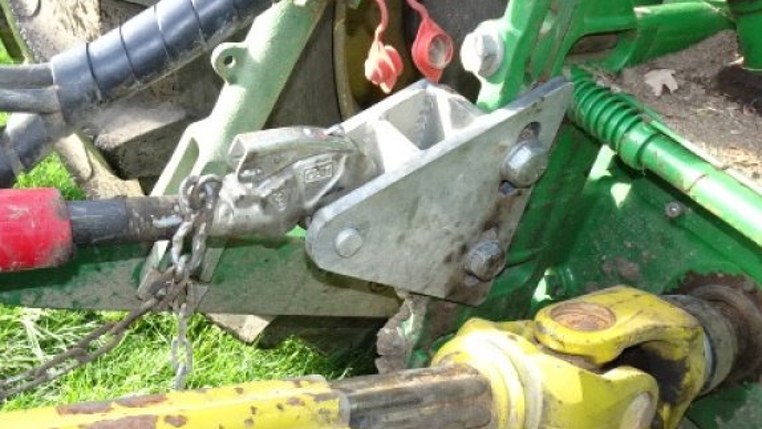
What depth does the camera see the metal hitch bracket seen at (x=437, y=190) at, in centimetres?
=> It's 121.6 cm away.
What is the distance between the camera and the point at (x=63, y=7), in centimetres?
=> About 147.5 cm.
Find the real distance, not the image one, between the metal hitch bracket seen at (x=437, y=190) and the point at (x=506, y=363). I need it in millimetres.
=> Looks like 144 mm.
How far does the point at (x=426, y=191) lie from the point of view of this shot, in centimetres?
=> That's 121.0 cm.
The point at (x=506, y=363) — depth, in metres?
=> 1.158 m.
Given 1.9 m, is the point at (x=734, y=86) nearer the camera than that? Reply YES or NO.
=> YES
